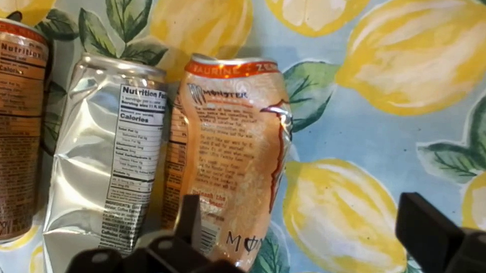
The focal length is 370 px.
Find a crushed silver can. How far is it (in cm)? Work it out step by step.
Position in the image: (108, 143)
Edge pixels: (52, 165), (152, 186)
Size in pixels = sqrt((152 - 52)^2 + (186 - 165)^2) = 102 px
Actual size: about 6.4 cm
Distance from the camera = focal length * actual size / size in pixels = 370 * 6.4 / 102 = 23.2 cm
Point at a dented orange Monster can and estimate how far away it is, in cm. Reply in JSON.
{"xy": [231, 122], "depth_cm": 22.4}
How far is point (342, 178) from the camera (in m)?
0.241
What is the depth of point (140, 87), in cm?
22.0
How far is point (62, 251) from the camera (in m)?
0.243
